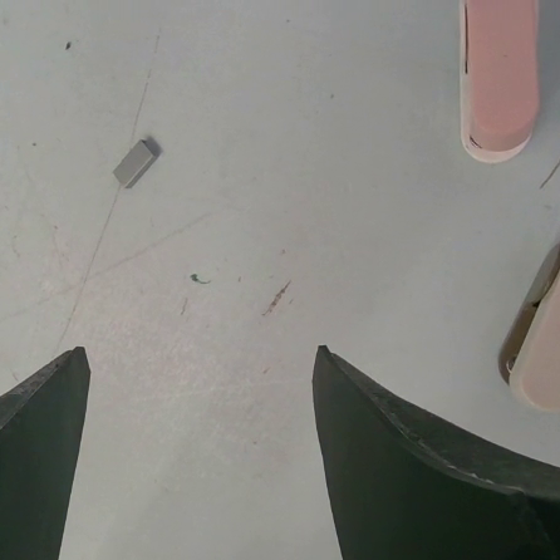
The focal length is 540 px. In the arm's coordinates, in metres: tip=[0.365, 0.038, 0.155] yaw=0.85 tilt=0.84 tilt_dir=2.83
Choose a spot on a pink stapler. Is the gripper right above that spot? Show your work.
Pink stapler: at (487, 103)
Where the gripper would land: (316, 298)
Error right in the picture ≈ 0.071 m
Error up in the picture ≈ 0.083 m
Picture right, in the arm's axes = (cos(yaw), sin(yaw)) = (cos(0.85), sin(0.85)) = (0.660, 0.751)
Picture up, in the arm's axes = (-sin(yaw), cos(yaw)) = (-0.751, 0.660)
Move = error right * picture right + error up * picture up = 0.071 * (0.660, 0.751) + 0.083 * (-0.751, 0.660) = (-0.015, 0.108) m
Goal = tip + move = (0.365, 0.038) + (-0.015, 0.108) = (0.350, 0.146) m
Distance to move = sqrt((-0.015)^2 + 0.108^2) = 0.109 m
Lined up (within 0.02 m)? 0.109 >= 0.02, so no
